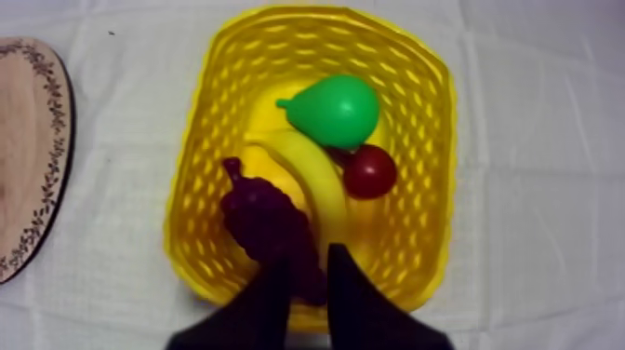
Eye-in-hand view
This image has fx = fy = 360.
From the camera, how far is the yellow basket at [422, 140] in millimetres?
~280 mm
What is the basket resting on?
A white cloth
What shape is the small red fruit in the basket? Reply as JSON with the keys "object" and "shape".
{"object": "small red fruit", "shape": "round"}
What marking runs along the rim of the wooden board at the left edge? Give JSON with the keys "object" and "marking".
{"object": "wooden board", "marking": "dark decorative border"}
